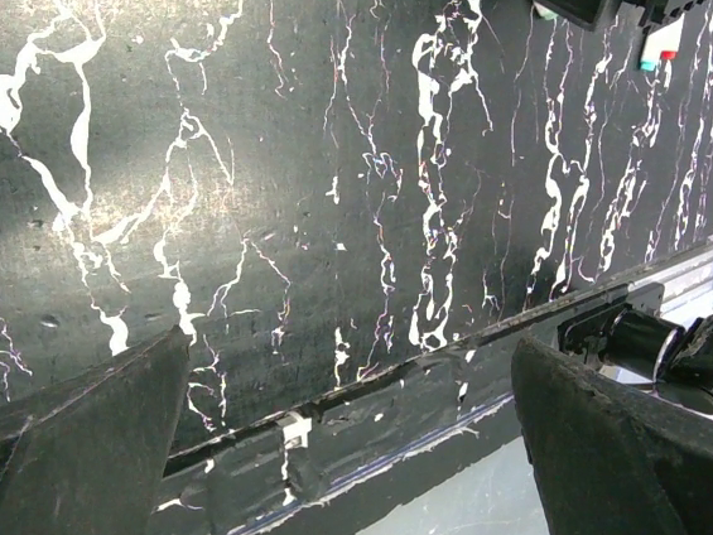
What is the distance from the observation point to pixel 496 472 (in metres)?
0.52

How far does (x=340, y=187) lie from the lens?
30.9 cm

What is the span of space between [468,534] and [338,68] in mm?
449

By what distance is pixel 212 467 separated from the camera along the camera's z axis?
0.31 m

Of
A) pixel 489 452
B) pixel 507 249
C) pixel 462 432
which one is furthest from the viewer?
pixel 489 452

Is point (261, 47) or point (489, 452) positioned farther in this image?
point (489, 452)

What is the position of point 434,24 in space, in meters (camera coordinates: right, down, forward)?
(0.046, -0.141, 0.317)

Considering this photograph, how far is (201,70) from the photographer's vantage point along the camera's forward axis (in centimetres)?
24.3

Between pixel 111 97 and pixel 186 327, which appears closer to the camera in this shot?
pixel 111 97

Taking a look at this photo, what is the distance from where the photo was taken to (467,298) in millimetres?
411

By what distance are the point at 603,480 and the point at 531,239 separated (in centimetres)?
36.8

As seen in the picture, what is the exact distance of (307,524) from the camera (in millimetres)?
374

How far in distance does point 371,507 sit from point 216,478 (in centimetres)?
14.6

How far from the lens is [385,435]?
40.2 centimetres

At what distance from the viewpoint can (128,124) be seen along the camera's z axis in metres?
0.23

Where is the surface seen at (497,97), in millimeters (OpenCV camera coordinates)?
(95, -115, 368)

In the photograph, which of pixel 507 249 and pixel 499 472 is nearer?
pixel 507 249

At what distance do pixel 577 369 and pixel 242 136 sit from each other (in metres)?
0.20

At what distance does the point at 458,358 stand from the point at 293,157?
0.23 metres

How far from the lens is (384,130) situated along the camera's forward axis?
0.32m

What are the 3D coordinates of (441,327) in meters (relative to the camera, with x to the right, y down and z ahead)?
(0.062, 0.044, 0.402)

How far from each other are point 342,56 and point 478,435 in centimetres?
34.0

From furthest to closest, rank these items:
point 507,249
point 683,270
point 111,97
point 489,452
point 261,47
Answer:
point 683,270 → point 489,452 → point 507,249 → point 261,47 → point 111,97
